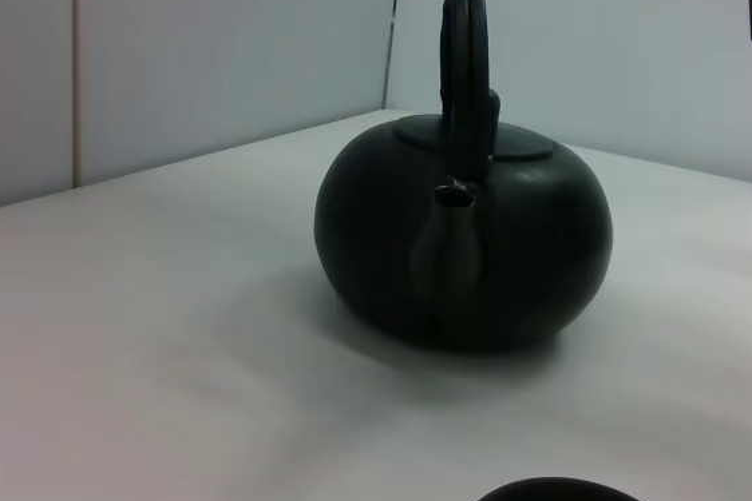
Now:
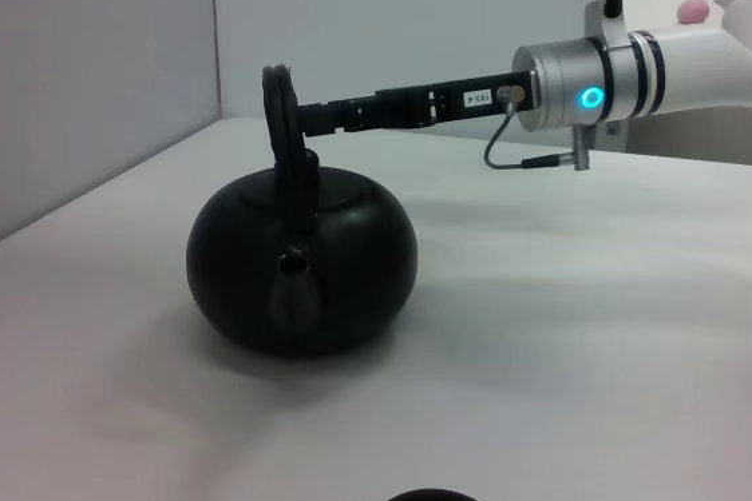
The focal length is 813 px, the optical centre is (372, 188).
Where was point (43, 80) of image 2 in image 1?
[201, 14]
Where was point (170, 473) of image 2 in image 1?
[248, 450]
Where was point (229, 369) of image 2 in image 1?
[346, 344]
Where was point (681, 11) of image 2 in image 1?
out of view
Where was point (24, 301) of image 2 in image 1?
[132, 234]
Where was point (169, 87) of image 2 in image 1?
[332, 61]
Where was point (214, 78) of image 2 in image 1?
[381, 65]
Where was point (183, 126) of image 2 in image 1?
[341, 107]
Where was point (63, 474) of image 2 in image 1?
[116, 422]
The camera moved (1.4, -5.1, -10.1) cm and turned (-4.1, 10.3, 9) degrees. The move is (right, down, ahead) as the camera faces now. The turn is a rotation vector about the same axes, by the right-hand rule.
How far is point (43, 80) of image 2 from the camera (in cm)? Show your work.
In image 1: (201, 14)
Lens distortion: small
With the camera's turn undone = (201, 14) rotated by (4.1, -10.3, -9) degrees = (4, -17)
Disparity in y = -17 - 80 = -97 px
Pixels from centre = -17 - 188 = -205 px
Depth = (focal length * move down - pixels from centre * move ahead) / disparity = (813 * (-5.1) - (-205) * (-10.1)) / (-97) = (-4146.3 - 2070.5) / (-97) = -6216.8 / (-97) = 64.1 cm
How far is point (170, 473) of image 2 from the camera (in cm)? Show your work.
In image 1: (248, 450)
Lens distortion: small
With the camera's turn undone = (248, 450) rotated by (4.1, -10.3, -9) degrees = (137, 424)
Disparity in y = 424 - 473 = -49 px
Pixels from centre = 424 - 188 = 236 px
Depth = (focal length * move down - pixels from centre * move ahead) / disparity = (813 * (-5.1) - 236 * (-10.1)) / (-49) = (-4146.3 - (-2383.6)) / (-49) = -1762.7 / (-49) = 36.0 cm
